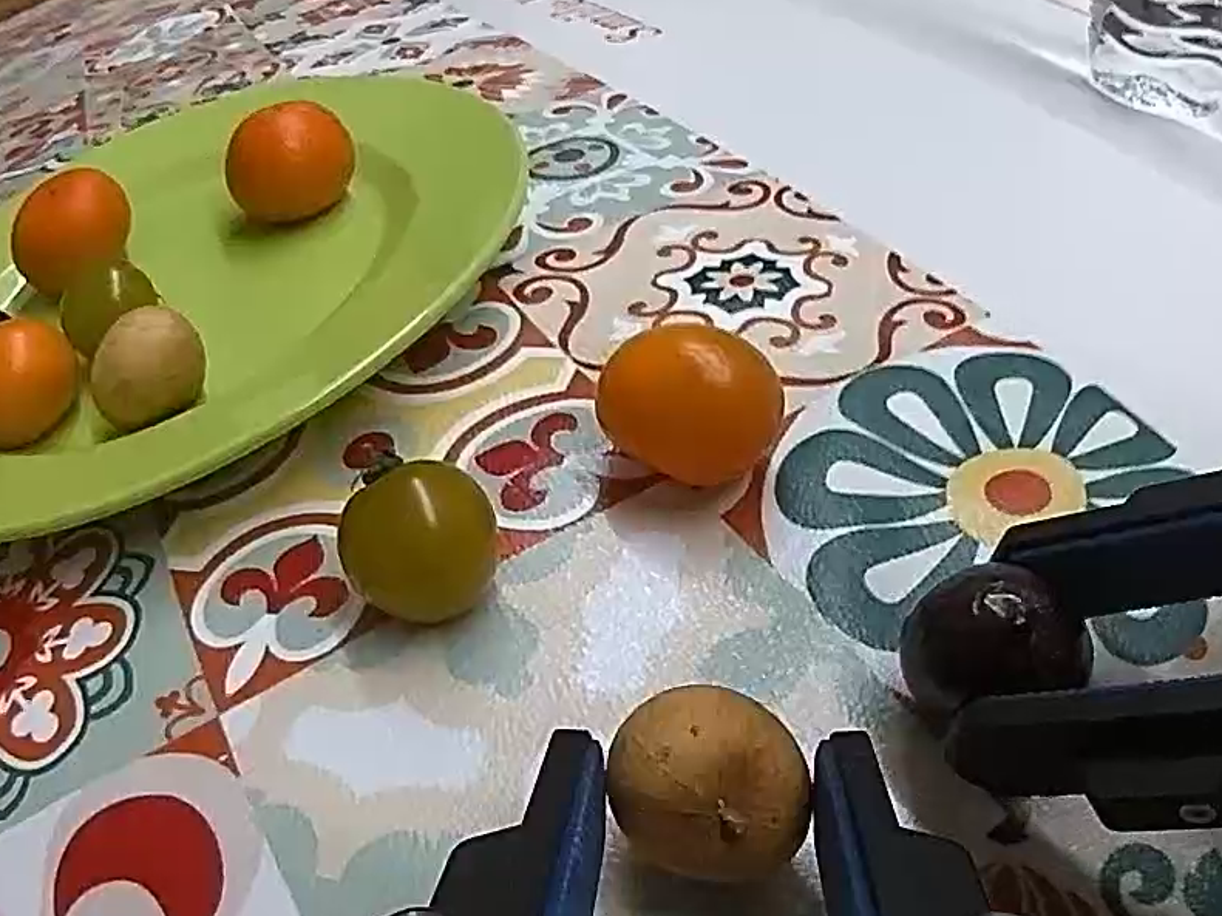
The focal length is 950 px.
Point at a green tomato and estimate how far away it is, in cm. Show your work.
Pixel: (417, 539)
Endpoints: (419, 459), (419, 624)
Size in pixels = 624 - 459 = 165 px
Actual size ≈ 2.8 cm
Distance from the camera = focal length * actual size / size in pixels = 950 * 2.8 / 165 = 16.1 cm
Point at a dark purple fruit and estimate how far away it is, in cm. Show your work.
Pixel: (989, 632)
Endpoints: (901, 648), (1079, 617)
Size in pixels = sqrt((1079 - 901)^2 + (648 - 617)^2) = 181 px
Actual size ≈ 2.7 cm
Distance from the camera = focal length * actual size / size in pixels = 950 * 2.7 / 181 = 14.2 cm
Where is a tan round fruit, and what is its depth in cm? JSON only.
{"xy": [705, 782], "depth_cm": 11.5}
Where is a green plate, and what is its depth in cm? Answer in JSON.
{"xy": [396, 272], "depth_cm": 21.7}
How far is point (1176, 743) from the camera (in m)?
0.105
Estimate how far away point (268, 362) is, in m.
0.209
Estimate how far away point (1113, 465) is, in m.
0.187
